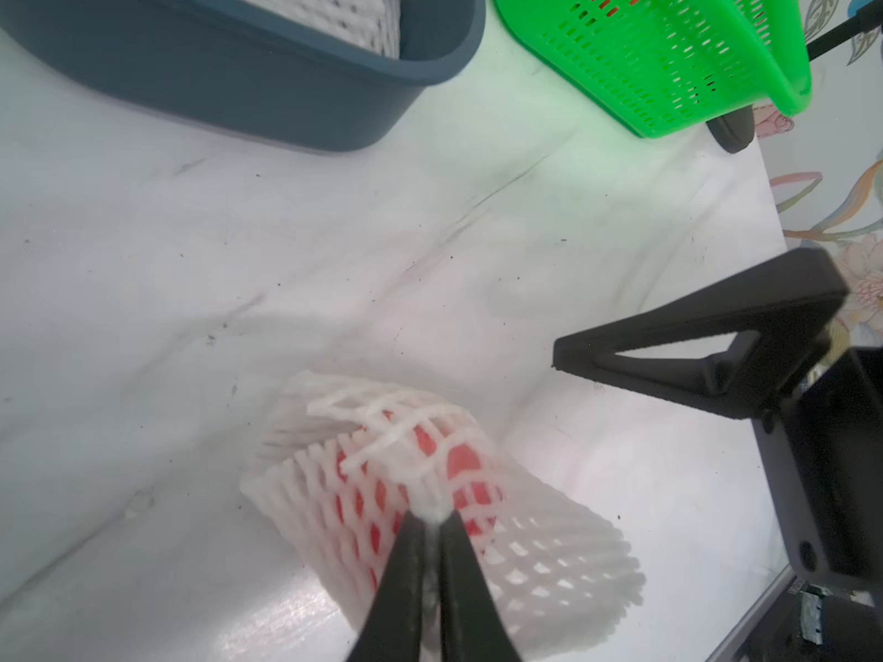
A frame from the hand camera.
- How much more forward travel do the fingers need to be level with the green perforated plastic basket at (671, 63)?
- 22.4 centimeters
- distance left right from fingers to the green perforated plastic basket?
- Right by 15.5 centimeters
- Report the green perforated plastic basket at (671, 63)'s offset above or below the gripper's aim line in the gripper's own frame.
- Up by 12.0 centimeters
